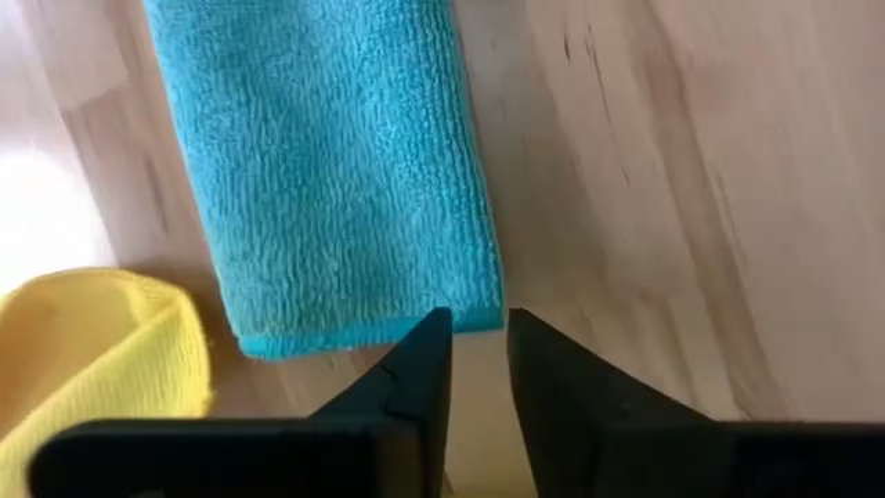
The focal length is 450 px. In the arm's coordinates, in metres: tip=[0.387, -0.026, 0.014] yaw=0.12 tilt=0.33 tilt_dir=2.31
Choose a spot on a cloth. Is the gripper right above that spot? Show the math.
Cloth: at (103, 345)
Spot straight below the gripper: (490, 323)
Offset right in the image ≈ -0.118 m
Offset up in the image ≈ -0.011 m
Image right, in the arm's axes = (cos(yaw), sin(yaw)) = (cos(0.12), sin(0.12)) = (0.993, 0.120)
Image up, in the arm's axes = (-sin(yaw), cos(yaw)) = (-0.120, 0.993)
Move = offset right × image right + offset up × image up = -0.118 × (0.993, 0.120) + (-0.011) × (-0.120, 0.993) = (-0.116, -0.025) m
New position = tip + move = (0.387, -0.026) + (-0.116, -0.025) = (0.271, -0.051) m
Distance to move = √((-0.116)² + (-0.025)²) = 0.119 m
Lined up (within 0.02 m)? 0.119 ≥ 0.02, so no
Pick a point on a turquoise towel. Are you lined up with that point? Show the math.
Turquoise towel: at (318, 101)
Spot straight below the gripper: (490, 323)
Offset right in the image ≈ -0.045 m
Offset up in the image ≈ 0.059 m
Image right, in the arm's axes = (cos(yaw), sin(yaw)) = (cos(0.12), sin(0.12)) = (0.993, 0.120)
Image up, in the arm's axes = (-sin(yaw), cos(yaw)) = (-0.120, 0.993)
Move = offset right × image right + offset up × image up = -0.045 × (0.993, 0.120) + 0.059 × (-0.120, 0.993) = (-0.052, 0.053) m
New position = tip + move = (0.387, -0.026) + (-0.052, 0.053) = (0.335, 0.027) m
Distance to move = √((-0.052)² + 0.053²) = 0.074 m
Lined up (within 0.02 m)? 0.074 ≥ 0.02, so no
